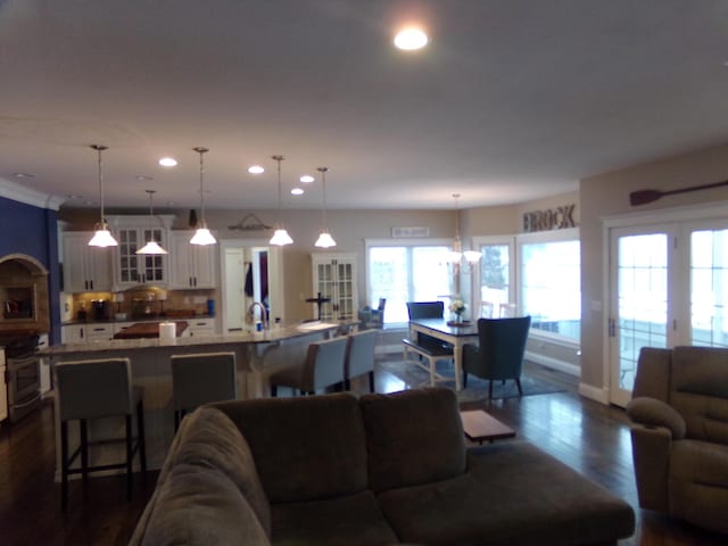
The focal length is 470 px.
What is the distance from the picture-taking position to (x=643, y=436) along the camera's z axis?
116 inches

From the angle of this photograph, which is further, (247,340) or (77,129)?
(247,340)

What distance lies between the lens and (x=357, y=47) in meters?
2.13

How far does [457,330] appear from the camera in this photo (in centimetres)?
598

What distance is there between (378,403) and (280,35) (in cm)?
193

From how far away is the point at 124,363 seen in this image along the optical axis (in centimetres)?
336

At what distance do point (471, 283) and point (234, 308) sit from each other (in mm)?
4824

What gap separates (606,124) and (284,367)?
334 centimetres

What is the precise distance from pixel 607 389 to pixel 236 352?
13.8 ft

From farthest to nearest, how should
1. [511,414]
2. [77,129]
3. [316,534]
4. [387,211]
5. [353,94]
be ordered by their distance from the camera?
[387,211] > [511,414] > [77,129] > [353,94] > [316,534]

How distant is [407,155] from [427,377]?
11.7ft

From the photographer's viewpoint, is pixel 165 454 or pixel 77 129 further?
pixel 165 454

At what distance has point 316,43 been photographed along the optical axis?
2.09 m

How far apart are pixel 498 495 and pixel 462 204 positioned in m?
6.08

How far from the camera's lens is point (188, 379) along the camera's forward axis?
3.54m

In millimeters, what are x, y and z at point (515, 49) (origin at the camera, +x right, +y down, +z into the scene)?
(705, -1038, 2184)

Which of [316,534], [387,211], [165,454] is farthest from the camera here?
[387,211]

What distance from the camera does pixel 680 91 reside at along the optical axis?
277 cm

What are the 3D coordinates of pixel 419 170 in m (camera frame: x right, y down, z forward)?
(0.58, -1.08, 4.92)

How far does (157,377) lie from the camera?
3.97m

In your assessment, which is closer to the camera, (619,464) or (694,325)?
(619,464)

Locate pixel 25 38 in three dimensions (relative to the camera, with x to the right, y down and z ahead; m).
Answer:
(-1.43, -0.99, 1.98)

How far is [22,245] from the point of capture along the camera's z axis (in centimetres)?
564
